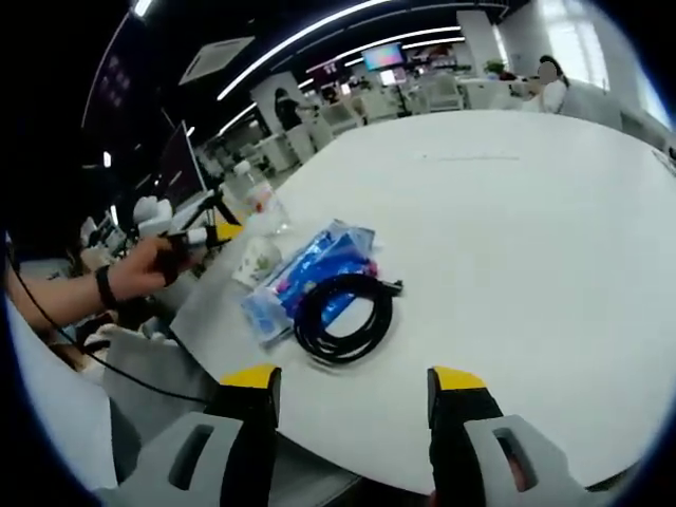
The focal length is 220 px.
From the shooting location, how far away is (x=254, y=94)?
12.137 ft

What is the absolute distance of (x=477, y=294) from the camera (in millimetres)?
211

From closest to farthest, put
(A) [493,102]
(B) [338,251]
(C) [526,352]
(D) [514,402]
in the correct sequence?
(D) [514,402]
(C) [526,352]
(B) [338,251]
(A) [493,102]

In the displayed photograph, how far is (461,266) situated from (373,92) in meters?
4.661

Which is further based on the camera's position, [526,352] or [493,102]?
[493,102]

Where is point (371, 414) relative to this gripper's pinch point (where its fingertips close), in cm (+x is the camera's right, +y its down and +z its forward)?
(1.0, 8.3, 4.3)

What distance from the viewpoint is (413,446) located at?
5.32 inches

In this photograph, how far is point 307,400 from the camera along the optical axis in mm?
201

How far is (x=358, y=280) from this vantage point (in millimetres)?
268

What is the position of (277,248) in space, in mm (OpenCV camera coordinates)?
(-119, -25, 368)

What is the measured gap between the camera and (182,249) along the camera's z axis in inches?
11.18

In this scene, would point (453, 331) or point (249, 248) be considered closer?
point (453, 331)

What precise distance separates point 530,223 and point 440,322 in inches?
7.96

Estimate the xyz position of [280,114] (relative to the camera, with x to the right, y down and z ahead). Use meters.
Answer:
(-1.019, -2.266, 2.752)

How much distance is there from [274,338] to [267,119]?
211.00 inches

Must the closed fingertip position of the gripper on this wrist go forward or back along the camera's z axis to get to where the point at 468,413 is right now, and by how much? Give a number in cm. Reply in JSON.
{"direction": "back", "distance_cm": 7.4}

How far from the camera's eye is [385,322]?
0.717 ft

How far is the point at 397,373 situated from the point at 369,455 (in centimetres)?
8.6

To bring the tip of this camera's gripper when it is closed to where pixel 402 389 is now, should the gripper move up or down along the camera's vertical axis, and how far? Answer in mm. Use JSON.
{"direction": "down", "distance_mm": 60}

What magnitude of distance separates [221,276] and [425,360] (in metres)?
0.469

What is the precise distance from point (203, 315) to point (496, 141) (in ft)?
2.713

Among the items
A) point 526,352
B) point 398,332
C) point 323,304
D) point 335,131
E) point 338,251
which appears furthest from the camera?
point 335,131

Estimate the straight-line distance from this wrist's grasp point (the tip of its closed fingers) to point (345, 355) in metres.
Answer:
0.104

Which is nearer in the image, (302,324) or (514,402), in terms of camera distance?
(514,402)

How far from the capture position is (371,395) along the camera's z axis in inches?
7.26

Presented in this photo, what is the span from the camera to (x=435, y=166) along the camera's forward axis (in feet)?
1.424

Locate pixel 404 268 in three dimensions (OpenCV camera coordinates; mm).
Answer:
(72, 7, 278)
